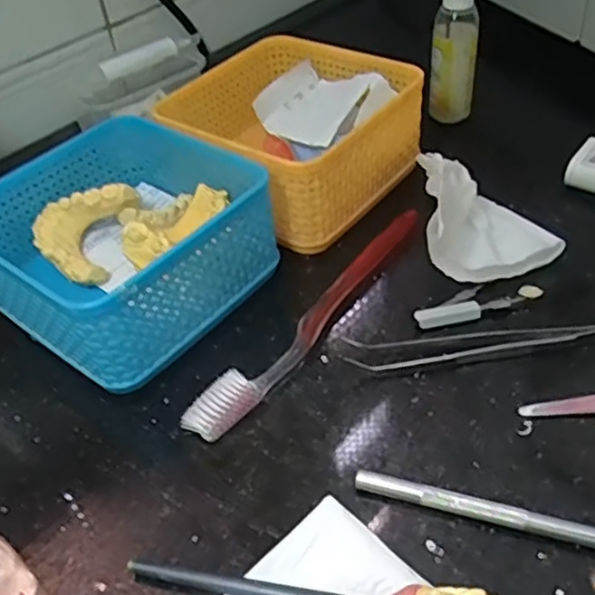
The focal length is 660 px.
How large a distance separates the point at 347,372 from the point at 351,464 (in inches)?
2.03

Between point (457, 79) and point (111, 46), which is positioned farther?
point (111, 46)

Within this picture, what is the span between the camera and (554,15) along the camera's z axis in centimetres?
54.0

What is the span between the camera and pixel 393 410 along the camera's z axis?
308 millimetres

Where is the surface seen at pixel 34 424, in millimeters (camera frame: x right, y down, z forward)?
(-127, 61, 322)

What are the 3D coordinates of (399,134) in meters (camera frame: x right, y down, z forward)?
(0.064, -0.101, 0.413)

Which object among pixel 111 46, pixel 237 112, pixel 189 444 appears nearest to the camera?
pixel 189 444

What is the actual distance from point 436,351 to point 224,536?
134mm

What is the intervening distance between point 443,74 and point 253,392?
307mm

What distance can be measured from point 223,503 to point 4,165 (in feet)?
1.22

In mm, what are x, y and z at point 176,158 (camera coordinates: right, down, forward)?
(-73, -84, 400)

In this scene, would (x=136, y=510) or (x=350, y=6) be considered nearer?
(x=136, y=510)

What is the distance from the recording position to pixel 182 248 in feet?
1.04

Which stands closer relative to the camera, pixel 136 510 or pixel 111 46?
pixel 136 510

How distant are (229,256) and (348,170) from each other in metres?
0.09

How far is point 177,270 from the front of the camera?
0.32 meters

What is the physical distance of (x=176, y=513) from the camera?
28.2cm

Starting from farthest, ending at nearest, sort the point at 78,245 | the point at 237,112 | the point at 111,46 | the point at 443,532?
the point at 111,46 > the point at 237,112 > the point at 78,245 > the point at 443,532

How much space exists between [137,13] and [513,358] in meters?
0.44

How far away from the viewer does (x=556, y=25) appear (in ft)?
1.79

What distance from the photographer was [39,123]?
0.52m

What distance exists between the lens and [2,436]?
318mm

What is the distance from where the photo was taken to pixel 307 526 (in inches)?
10.48
